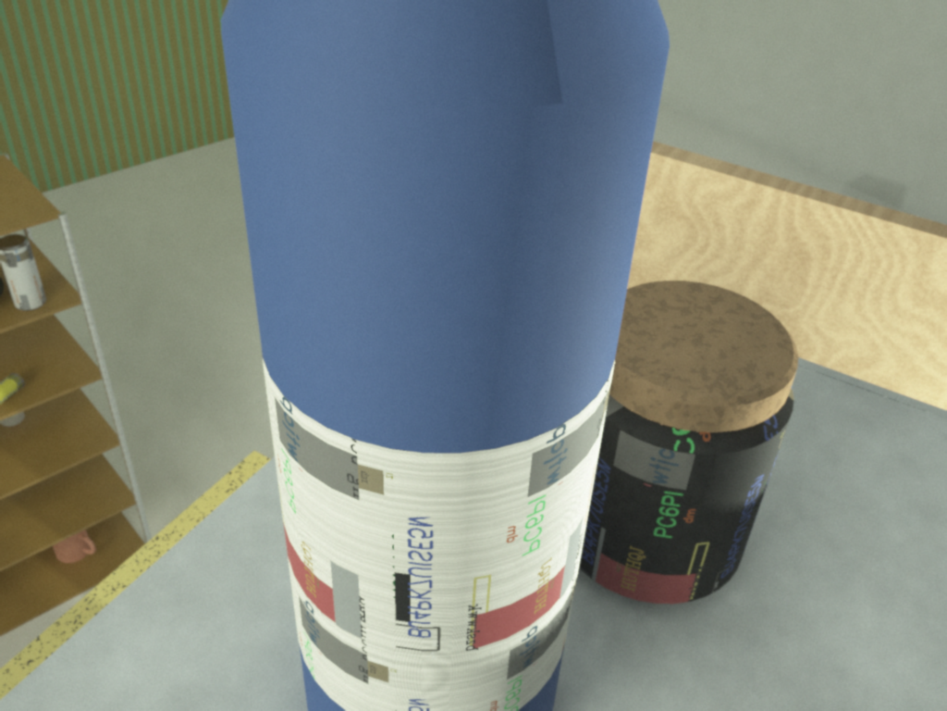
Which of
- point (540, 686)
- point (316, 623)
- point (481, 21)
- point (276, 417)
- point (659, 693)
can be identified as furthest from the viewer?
point (659, 693)

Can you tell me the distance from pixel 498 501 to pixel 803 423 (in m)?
0.278

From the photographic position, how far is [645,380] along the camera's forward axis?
29.9 cm

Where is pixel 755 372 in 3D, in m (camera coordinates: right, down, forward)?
(0.092, 0.006, 0.305)

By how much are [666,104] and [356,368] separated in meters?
4.389

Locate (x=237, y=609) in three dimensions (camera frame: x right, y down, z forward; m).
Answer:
(-0.089, 0.095, 0.349)

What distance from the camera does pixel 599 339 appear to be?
20.2 cm

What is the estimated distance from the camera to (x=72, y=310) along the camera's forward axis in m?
2.898

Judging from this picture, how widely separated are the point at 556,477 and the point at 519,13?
4.30 inches

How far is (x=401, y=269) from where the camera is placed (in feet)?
0.560

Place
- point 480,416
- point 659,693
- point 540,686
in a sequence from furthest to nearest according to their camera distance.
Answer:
1. point 659,693
2. point 540,686
3. point 480,416

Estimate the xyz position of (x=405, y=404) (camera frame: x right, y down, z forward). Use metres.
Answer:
(-0.014, 0.010, 0.191)

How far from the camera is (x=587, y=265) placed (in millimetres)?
183

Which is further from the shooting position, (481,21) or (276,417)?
(276,417)

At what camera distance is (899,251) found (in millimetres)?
653

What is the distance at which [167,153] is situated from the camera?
12.186 ft

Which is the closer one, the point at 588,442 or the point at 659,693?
the point at 588,442

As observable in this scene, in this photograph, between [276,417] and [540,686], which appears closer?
[276,417]

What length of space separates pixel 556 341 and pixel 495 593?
0.256 ft

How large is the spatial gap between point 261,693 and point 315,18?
24.7 cm

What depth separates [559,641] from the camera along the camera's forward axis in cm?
28.0

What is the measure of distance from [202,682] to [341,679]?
0.277 ft

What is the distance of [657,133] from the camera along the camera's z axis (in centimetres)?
408.0
